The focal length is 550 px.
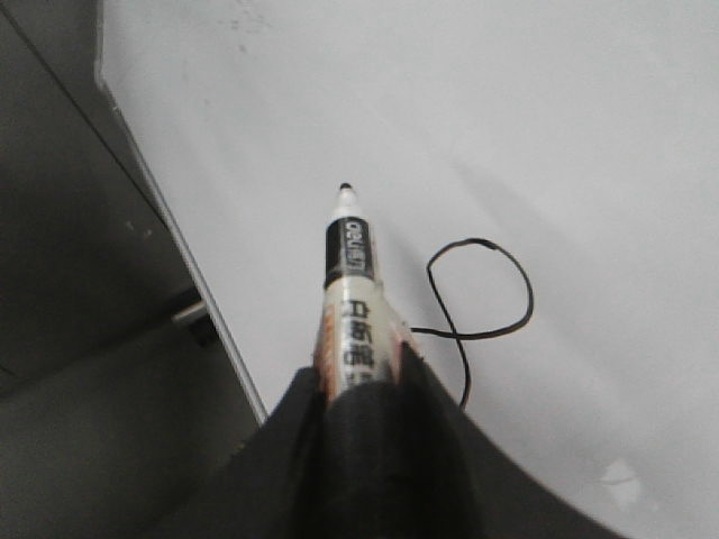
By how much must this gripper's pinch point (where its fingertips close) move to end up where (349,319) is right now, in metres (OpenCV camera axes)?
(-0.004, -0.017, 0.011)

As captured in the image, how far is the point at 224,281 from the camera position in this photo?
48.1 cm

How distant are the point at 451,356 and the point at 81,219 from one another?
0.882 m

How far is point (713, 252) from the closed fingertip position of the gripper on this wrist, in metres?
0.121

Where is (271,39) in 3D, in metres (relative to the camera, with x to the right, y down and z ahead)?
(-0.053, -0.135, 0.345)

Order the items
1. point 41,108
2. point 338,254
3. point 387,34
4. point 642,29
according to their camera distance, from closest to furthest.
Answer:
point 338,254
point 642,29
point 387,34
point 41,108

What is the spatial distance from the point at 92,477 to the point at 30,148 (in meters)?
0.683

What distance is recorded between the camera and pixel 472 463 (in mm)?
74

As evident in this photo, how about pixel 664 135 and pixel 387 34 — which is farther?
pixel 387 34

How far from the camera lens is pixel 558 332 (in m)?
0.214

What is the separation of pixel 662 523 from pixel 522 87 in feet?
0.533

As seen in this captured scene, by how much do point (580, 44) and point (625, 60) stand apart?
0.017 m

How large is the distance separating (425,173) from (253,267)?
206mm

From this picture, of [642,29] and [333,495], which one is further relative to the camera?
[642,29]

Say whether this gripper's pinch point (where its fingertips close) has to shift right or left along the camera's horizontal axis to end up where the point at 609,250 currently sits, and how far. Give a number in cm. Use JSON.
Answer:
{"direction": "right", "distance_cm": 8.5}

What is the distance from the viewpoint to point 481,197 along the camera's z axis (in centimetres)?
23.5

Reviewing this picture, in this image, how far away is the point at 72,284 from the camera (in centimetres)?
108.4

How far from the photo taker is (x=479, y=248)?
0.789 ft

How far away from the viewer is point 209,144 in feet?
1.504

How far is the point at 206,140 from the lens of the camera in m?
0.465

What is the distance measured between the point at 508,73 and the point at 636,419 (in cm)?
13.4

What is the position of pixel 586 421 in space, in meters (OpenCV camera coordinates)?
(0.087, 0.062, 0.210)

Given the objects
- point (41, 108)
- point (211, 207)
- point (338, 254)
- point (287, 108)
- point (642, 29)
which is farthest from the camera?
point (41, 108)

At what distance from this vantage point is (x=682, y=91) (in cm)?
16.7

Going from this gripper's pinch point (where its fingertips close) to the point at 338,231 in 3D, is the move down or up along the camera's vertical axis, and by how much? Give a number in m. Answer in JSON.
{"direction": "up", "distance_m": 0.039}

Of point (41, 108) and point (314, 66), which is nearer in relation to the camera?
point (314, 66)

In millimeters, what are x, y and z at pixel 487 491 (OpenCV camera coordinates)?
(16, 29, 70)
